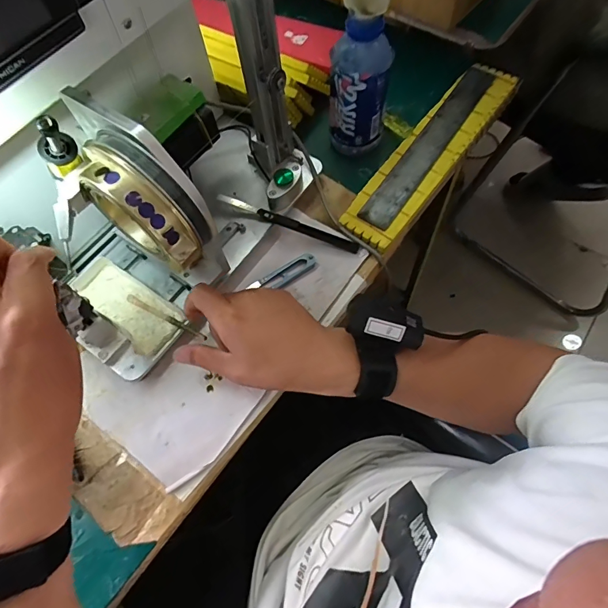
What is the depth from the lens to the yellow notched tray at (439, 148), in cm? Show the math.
Edge pixels: (497, 71), (360, 238)
True size across the line of sight ≈ 28.4 cm
Size in pixels = √((497 − 360)² + (238 − 71)²) = 216 px
Focal length ≈ 400 px
Depth = focal length × true size / size in pixels = 400 × 28.4 / 216 = 52.6 cm
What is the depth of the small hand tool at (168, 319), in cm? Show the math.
Edge pixels: (127, 297), (206, 339)
True size across the line of sight ≈ 9.7 cm
Size in pixels = √((206 − 127)² + (339 − 297)²) = 89 px
Depth = focal length × true size / size in pixels = 400 × 9.7 / 89 = 43.6 cm
